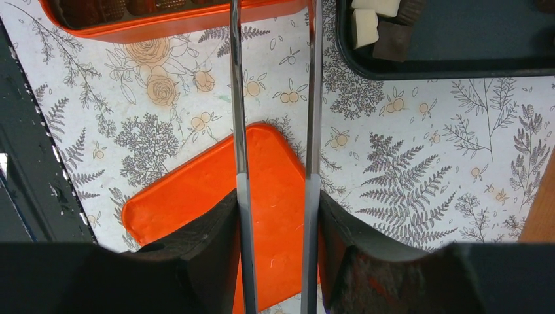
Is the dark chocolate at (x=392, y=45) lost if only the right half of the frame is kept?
No.
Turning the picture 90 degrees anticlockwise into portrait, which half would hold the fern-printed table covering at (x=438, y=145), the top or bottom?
Top.
